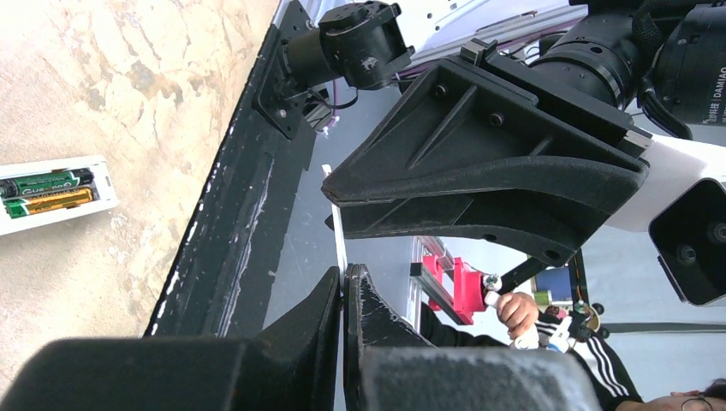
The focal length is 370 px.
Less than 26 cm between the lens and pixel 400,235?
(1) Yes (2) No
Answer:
(1) Yes
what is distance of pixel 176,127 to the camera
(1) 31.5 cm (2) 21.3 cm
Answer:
(1) 31.5 cm
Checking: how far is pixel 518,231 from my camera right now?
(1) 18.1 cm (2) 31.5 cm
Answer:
(1) 18.1 cm
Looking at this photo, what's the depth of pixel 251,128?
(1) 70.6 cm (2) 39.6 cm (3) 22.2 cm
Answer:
(2) 39.6 cm
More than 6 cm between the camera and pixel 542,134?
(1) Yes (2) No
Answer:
(1) Yes
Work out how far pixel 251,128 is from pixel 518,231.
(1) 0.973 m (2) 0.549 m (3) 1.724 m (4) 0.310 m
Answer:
(4) 0.310 m
